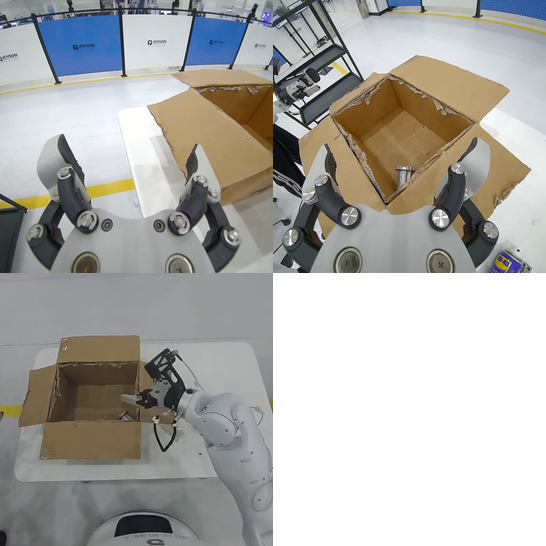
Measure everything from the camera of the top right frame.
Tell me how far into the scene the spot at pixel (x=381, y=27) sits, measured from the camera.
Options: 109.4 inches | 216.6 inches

109.4 inches

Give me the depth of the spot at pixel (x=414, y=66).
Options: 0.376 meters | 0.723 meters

0.376 meters

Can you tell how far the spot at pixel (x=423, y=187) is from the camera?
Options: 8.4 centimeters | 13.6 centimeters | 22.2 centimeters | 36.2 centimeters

22.2 centimeters

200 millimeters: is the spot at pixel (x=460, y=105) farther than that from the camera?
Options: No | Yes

Yes

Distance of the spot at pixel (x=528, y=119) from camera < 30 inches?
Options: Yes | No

No

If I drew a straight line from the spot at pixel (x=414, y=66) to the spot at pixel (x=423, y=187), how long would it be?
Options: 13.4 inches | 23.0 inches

13.4 inches

